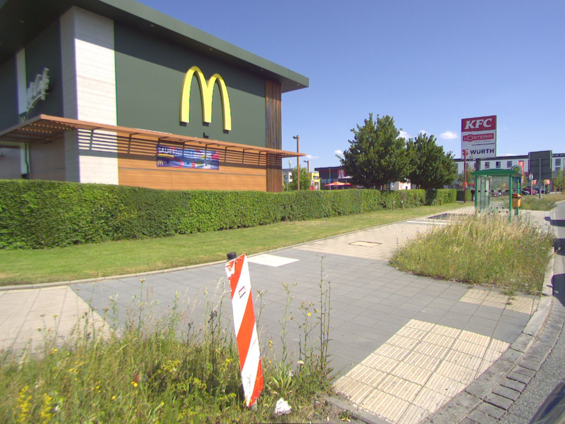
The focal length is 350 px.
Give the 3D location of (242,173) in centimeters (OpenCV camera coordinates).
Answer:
(-248, -229, 2186)

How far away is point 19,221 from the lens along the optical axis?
29.5 feet

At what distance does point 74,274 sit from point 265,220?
29.4 feet

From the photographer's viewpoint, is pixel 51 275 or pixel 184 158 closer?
pixel 51 275

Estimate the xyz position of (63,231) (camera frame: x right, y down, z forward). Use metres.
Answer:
(-5.76, 0.49, 9.38)

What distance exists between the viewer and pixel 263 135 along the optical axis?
23.3m

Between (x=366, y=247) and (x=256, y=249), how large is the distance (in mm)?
3065

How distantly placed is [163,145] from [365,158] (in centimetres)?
1283

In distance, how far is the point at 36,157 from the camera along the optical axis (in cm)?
1796

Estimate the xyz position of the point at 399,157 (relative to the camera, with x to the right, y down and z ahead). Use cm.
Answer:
(756, -340, 2246)

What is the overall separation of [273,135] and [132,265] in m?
18.1

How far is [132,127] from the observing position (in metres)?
16.3

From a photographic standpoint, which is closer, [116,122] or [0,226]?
[0,226]

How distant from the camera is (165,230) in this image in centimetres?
1149

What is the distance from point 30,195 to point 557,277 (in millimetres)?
11906

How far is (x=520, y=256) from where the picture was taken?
6.97 m

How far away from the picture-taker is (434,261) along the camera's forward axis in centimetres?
689

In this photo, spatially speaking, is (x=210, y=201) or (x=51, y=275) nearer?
(x=51, y=275)

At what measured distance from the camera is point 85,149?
1487 cm

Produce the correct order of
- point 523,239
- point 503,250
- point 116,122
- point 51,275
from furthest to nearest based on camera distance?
point 116,122
point 523,239
point 503,250
point 51,275

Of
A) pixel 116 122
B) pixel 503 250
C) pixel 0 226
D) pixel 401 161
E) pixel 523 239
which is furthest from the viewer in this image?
pixel 401 161

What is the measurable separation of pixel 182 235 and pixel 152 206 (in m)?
1.33

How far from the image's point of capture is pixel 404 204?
2506cm
